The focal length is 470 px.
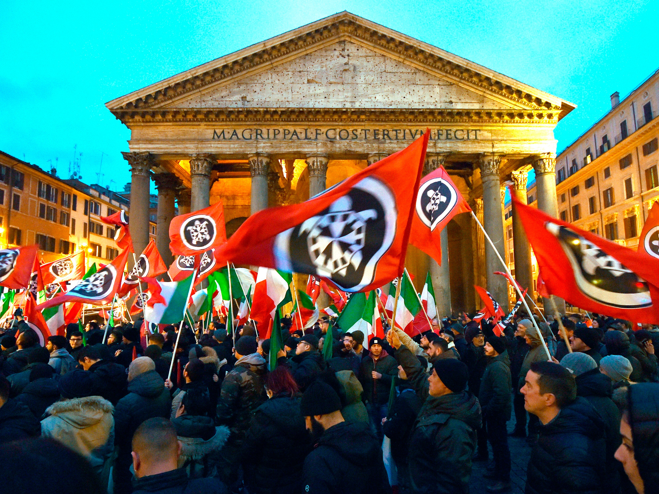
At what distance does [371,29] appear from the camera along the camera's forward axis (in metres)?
23.7

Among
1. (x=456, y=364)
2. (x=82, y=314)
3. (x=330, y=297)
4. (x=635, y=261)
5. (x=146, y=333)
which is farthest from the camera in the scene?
(x=330, y=297)

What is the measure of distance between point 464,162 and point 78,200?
3823 cm

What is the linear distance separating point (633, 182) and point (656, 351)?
29.2 m

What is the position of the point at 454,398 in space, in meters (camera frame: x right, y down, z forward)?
(0.86, 1.05, 3.22)

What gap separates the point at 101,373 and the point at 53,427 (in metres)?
1.07

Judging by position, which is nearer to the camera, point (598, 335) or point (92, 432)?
point (92, 432)

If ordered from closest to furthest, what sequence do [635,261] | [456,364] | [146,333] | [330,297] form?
[456,364], [635,261], [146,333], [330,297]

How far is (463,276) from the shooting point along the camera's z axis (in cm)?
3015

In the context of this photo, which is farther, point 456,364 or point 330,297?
point 330,297

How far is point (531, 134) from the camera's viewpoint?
23311mm

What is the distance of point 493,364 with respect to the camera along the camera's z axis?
17.0ft

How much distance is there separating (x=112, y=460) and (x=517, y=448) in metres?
5.29

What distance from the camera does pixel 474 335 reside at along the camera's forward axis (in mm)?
8583

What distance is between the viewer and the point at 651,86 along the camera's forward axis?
31.1 metres

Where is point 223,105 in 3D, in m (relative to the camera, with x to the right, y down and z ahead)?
(-5.15, -6.90, 23.23)

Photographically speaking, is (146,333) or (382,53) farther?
(382,53)

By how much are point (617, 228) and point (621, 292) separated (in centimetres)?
3609

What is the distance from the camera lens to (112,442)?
3698mm

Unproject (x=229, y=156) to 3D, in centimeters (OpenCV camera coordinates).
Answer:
(-487, -440, 2314)

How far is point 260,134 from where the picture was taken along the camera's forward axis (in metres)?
23.1

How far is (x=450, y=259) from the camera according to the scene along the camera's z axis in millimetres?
31031

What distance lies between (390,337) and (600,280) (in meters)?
2.05
